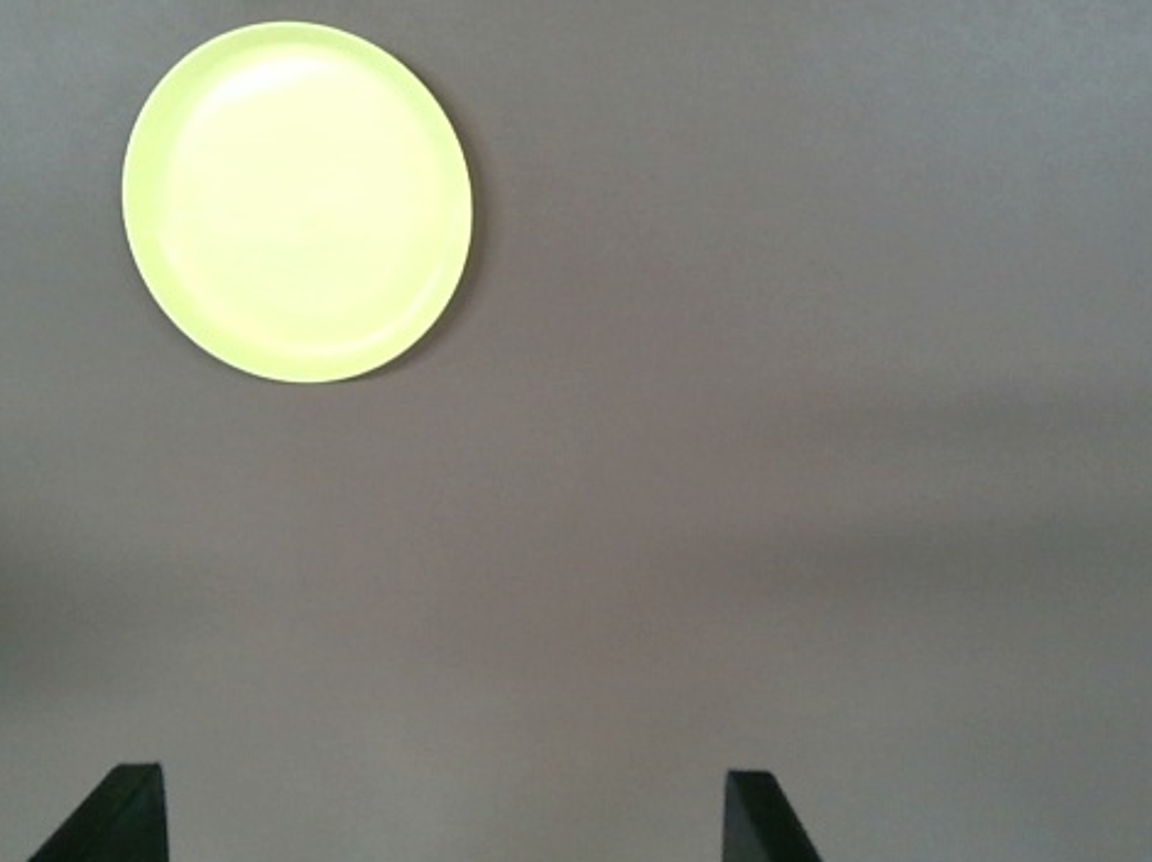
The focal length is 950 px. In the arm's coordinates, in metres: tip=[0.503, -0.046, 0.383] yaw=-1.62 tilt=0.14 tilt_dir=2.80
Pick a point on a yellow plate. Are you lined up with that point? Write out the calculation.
Yellow plate: pixel (297, 202)
Going straight down, the gripper lands at: (519, 386)
Offset right in the image ≈ -0.119 m
Offset up in the image ≈ 0.103 m
Image right, in the arm's axes = (cos(yaw), sin(yaw)) = (cos(-1.62), sin(-1.62)) = (-0.049, -0.999)
Image up, in the arm's axes = (-sin(yaw), cos(yaw)) = (0.999, -0.049)
Move = offset right × image right + offset up × image up = -0.119 × (-0.049, -0.999) + 0.103 × (0.999, -0.049) = (0.109, 0.114) m
New position = tip + move = (0.503, -0.046) + (0.109, 0.114) = (0.612, 0.068) m
Length of the move = √(0.109² + 0.114²) = 0.158 m
Lined up (within 0.02 m)? 0.158 ≥ 0.02, so no
